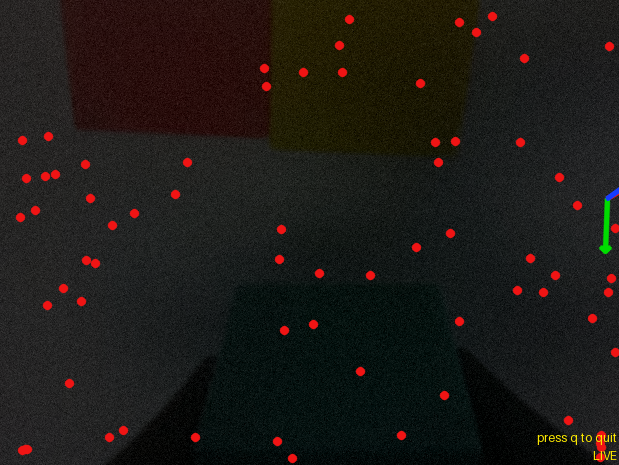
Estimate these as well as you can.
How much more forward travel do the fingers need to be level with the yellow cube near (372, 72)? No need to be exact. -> 27mm.
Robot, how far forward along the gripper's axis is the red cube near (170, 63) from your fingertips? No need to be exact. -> 28mm.
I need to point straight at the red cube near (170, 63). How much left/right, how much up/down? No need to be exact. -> Left 31mm and up 59mm.
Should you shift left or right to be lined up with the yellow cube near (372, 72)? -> Right.
